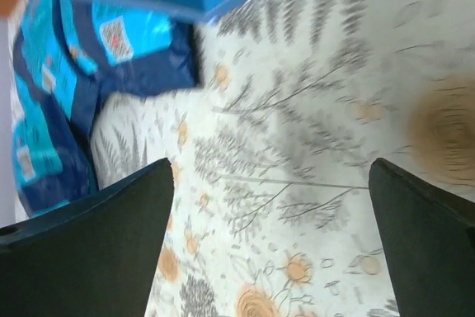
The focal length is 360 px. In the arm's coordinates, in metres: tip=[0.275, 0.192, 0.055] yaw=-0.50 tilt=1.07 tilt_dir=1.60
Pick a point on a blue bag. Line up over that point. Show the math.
Blue bag: pixel (129, 48)
Where the gripper would land: (336, 156)
Gap right in the image ≈ -0.157 m
Gap up in the image ≈ 0.073 m
Image right, in the arm's axes = (cos(yaw), sin(yaw)) = (cos(-0.50), sin(-0.50)) = (0.878, -0.479)
Image up, in the arm's axes = (-sin(yaw), cos(yaw)) = (0.479, 0.878)
Move = gap right × image right + gap up × image up = -0.157 × (0.878, -0.479) + 0.073 × (0.479, 0.878) = (-0.103, 0.139) m
Goal = tip + move = (0.275, 0.192) + (-0.103, 0.139) = (0.172, 0.331) m
Length of the move = √((-0.103)² + 0.139²) = 0.173 m
Lined up already (within 0.02 m)? 0.173 ≥ 0.02, so no
